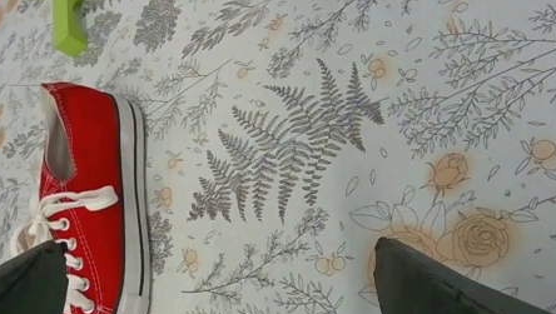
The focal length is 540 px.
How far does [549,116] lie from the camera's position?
0.909ft

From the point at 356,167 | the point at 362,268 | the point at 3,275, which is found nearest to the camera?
the point at 3,275

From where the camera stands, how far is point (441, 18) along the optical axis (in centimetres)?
32.7

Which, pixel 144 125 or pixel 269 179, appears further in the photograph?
pixel 144 125

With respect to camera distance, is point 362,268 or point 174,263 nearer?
point 362,268

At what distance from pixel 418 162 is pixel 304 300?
10.3cm

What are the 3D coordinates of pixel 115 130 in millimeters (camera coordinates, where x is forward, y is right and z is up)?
(424, -130, 21)

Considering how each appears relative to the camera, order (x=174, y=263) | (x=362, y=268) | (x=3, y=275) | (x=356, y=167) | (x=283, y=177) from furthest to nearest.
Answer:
(x=174, y=263) → (x=283, y=177) → (x=356, y=167) → (x=362, y=268) → (x=3, y=275)

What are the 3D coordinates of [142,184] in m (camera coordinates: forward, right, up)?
(0.421, -0.108, -0.022)

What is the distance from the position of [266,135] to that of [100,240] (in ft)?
0.458

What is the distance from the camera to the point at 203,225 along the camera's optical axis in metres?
0.381

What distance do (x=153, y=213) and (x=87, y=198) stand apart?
0.193 feet

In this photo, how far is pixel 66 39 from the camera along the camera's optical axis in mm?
529

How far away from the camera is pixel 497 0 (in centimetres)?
31.1

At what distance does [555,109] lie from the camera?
0.908ft

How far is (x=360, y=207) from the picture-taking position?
31.8 cm

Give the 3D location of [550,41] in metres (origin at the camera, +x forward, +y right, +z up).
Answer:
(0.288, 0.135, 0.057)

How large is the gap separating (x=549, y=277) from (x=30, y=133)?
499 mm

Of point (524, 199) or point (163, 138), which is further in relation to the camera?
point (163, 138)

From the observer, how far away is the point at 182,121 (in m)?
0.427

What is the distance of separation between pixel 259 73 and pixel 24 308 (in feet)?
0.988

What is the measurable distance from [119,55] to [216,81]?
0.139m

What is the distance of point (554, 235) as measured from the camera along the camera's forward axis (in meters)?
0.259
